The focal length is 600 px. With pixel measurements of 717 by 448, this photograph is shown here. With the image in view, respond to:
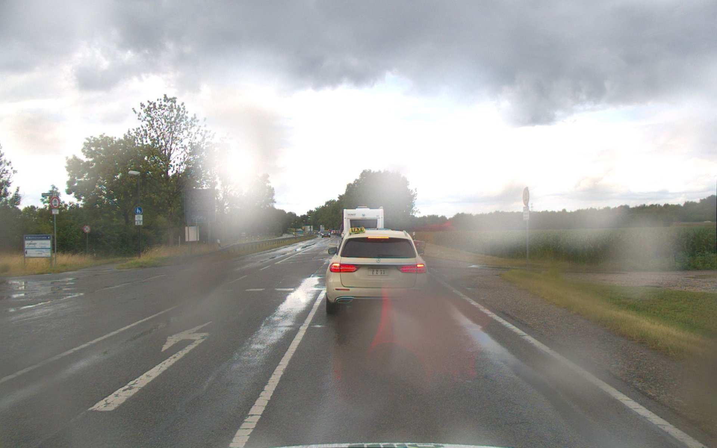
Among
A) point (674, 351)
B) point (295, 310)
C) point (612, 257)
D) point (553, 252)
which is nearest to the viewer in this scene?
point (674, 351)

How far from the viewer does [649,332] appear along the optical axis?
8.97 metres

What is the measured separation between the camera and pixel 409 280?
9929mm

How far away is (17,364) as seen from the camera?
6833mm

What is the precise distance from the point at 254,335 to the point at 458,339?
2825 millimetres

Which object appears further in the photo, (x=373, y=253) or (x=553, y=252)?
(x=553, y=252)

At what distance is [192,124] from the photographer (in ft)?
163

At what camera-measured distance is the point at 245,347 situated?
25.1ft

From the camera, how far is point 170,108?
4775cm

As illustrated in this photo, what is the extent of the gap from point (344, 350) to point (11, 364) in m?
4.74

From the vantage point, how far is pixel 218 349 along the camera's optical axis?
7374mm

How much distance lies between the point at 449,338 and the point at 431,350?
1.09 m

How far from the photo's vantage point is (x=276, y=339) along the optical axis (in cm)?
820

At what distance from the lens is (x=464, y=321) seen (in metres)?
9.70

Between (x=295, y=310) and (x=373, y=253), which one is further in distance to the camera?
(x=295, y=310)

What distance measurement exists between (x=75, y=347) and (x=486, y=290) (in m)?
10.2

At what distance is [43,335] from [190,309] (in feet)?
9.19

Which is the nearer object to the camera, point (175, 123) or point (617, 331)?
point (617, 331)

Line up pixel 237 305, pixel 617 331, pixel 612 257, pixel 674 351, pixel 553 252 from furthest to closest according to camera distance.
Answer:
1. pixel 553 252
2. pixel 612 257
3. pixel 237 305
4. pixel 617 331
5. pixel 674 351

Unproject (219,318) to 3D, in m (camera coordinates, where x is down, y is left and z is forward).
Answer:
(1.56, 2.42, 10.03)

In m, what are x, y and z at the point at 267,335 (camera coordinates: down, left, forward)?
(1.53, 1.35, 8.42)

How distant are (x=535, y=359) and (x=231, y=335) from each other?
4.22 metres

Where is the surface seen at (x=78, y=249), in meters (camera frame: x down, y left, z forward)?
(2.74, 28.31, 59.76)
